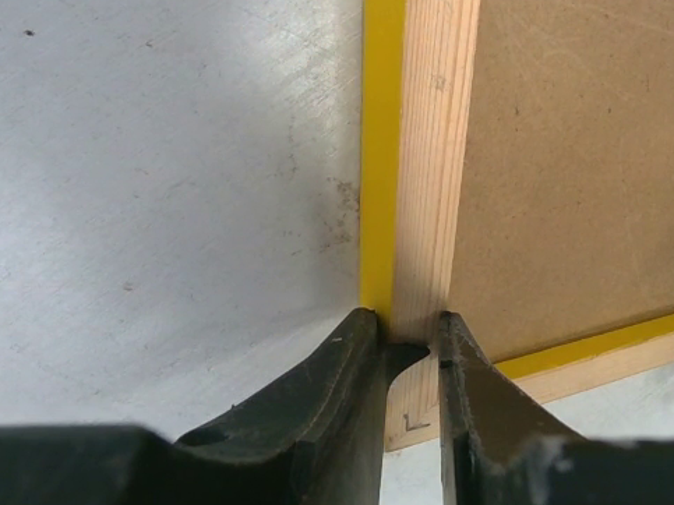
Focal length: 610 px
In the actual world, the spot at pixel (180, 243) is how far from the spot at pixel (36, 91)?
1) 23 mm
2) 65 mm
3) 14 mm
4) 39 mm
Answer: 4
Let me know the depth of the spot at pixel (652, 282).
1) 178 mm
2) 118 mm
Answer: 1
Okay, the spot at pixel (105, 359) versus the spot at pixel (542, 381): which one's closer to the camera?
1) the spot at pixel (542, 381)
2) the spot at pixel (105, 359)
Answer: 2
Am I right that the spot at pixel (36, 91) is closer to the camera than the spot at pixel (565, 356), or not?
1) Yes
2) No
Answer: 1
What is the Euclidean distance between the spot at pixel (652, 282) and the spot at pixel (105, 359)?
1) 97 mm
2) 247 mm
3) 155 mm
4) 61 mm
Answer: 3
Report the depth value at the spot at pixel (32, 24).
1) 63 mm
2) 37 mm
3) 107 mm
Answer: 3
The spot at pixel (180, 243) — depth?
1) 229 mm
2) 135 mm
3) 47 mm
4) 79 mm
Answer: 2
